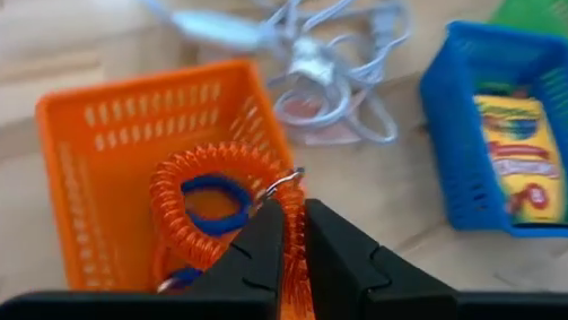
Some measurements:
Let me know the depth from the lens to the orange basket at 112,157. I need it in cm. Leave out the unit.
21.4
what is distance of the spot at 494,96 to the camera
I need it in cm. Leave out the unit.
28.9
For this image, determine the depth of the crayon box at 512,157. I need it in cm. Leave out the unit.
26.7
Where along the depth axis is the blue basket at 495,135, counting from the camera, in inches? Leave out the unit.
10.7
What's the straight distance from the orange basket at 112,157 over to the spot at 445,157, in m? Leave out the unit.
0.229
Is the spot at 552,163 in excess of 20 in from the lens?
no
